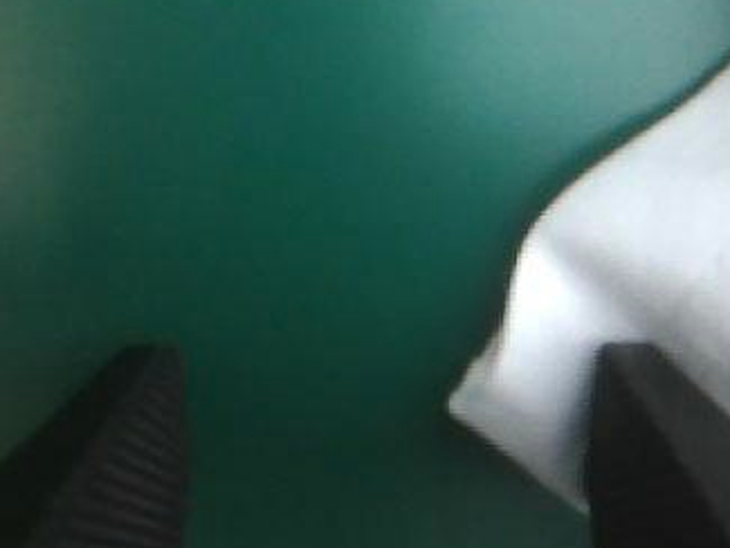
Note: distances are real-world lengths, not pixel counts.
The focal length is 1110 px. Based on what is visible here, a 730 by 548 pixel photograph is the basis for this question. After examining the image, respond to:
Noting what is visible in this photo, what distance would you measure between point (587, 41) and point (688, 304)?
3.1 centimetres

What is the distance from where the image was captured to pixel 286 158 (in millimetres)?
121

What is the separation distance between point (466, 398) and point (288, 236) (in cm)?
2.8

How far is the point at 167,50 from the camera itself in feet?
0.384

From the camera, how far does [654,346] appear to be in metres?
0.117

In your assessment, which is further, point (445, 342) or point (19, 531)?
point (445, 342)

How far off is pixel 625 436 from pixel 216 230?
49mm

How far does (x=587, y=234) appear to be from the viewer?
0.402 ft

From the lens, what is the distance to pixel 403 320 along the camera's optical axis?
128mm

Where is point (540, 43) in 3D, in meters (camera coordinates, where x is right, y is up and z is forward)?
(0.019, 0.025, 0.118)

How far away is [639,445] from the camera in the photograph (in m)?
0.104

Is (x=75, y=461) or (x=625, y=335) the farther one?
(x=625, y=335)

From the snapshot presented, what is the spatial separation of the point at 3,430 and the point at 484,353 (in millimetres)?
56

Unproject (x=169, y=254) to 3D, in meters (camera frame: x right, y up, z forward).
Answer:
(-0.022, 0.002, 0.125)

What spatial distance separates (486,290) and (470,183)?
13 mm

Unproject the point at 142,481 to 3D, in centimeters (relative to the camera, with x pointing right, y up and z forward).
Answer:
(-2.0, -1.8, 10.4)

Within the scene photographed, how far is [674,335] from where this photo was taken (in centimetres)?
12.7

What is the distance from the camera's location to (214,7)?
0.379ft

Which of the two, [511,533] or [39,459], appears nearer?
[39,459]

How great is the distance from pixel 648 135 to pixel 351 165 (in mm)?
33

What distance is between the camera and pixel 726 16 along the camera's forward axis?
11.7 centimetres
